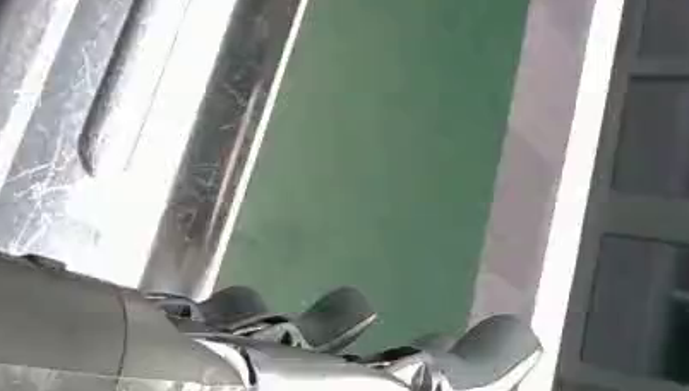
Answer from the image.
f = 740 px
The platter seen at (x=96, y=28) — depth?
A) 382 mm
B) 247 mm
B
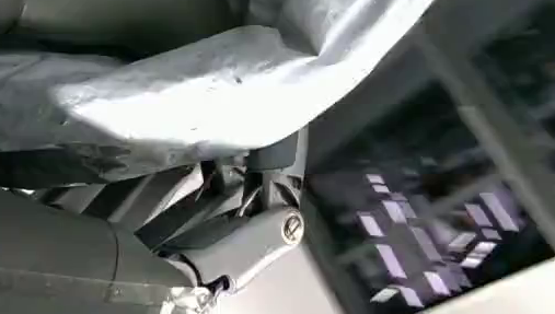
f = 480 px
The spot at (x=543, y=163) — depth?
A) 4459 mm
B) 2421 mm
B
